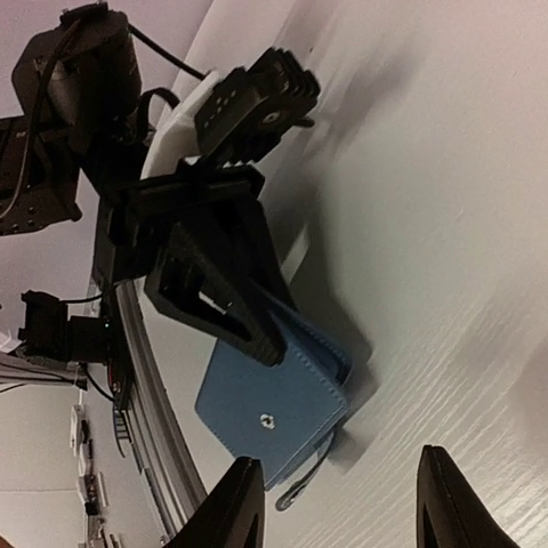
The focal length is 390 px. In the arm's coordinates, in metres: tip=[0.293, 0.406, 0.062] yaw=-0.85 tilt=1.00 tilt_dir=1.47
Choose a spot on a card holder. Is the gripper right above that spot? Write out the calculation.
Card holder: at (274, 402)
Spot straight below the gripper: (457, 431)
Gap right in the image: about -0.088 m
Gap up in the image: about 0.008 m
Image right, in the arm's axes = (cos(yaw), sin(yaw)) = (cos(-0.85), sin(-0.85)) = (0.660, -0.751)
Image up, in the arm's axes = (-sin(yaw), cos(yaw)) = (0.751, 0.660)
Move = gap right * image right + gap up * image up = -0.088 * (0.660, -0.751) + 0.008 * (0.751, 0.660) = (-0.052, 0.071) m
Goal = tip + move = (0.293, 0.406) + (-0.052, 0.071) = (0.241, 0.477) m
Length of the move = sqrt((-0.052)^2 + 0.071^2) = 0.088 m
Lined up (within 0.02 m)? 0.088 >= 0.02, so no
